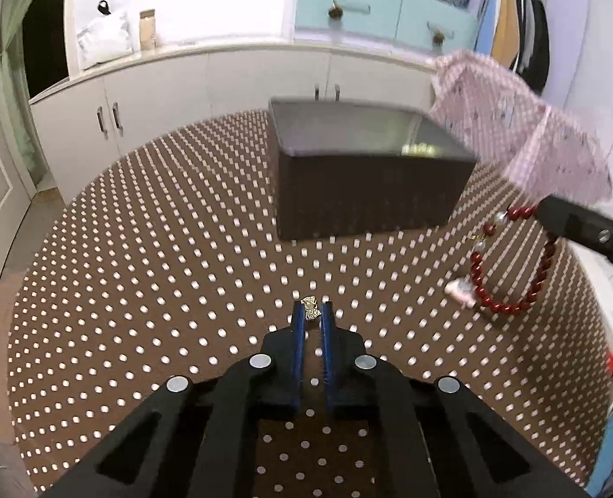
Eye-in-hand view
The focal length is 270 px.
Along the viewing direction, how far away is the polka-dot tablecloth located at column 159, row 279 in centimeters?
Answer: 14.9
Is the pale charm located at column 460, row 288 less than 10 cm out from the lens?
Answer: Nope
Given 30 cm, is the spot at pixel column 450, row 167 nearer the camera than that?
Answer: Yep
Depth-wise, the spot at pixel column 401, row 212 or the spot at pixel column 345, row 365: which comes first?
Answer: spot at pixel column 345, row 365
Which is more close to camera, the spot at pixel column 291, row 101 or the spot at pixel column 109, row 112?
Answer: spot at pixel column 291, row 101
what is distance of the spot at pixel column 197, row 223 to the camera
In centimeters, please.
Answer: 18.3
